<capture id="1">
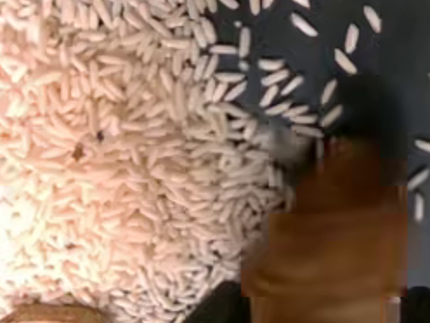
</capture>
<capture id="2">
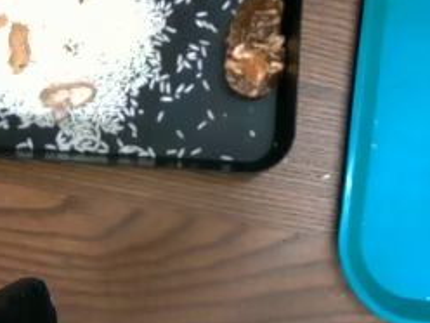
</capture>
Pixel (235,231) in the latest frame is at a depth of 33.7 centimetres.
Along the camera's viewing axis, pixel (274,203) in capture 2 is 33.6 centimetres out.
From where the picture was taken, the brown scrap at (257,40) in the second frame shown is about 31.9 centimetres away.
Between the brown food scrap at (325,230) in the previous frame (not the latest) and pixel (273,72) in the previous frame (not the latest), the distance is 3.7 centimetres.
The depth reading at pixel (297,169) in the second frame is 33.7 centimetres.
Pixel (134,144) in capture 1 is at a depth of 13.7 centimetres.
